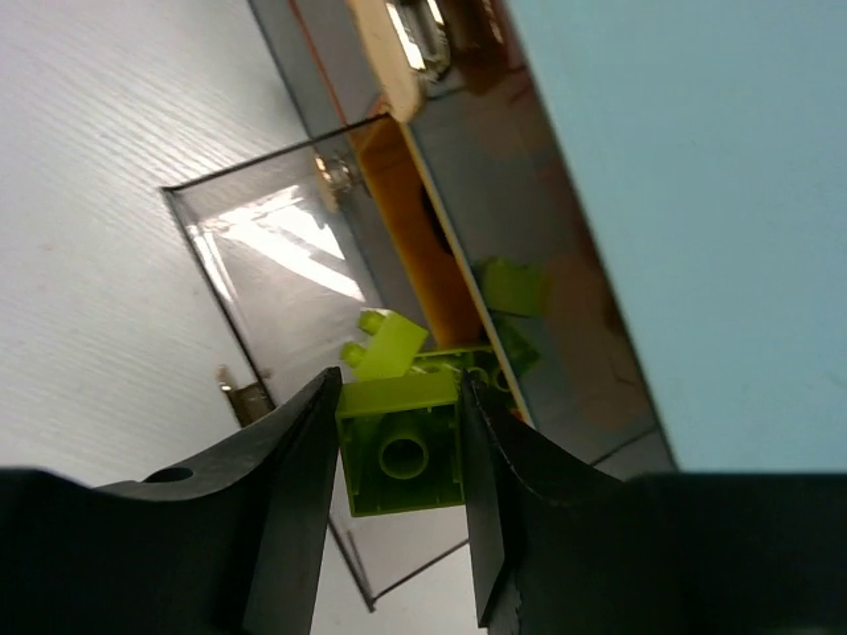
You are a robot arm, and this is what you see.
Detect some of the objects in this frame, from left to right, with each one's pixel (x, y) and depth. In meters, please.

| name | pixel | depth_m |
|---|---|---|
| clear acrylic box | [291, 244] | 0.315 |
| light blue panel | [704, 144] | 0.116 |

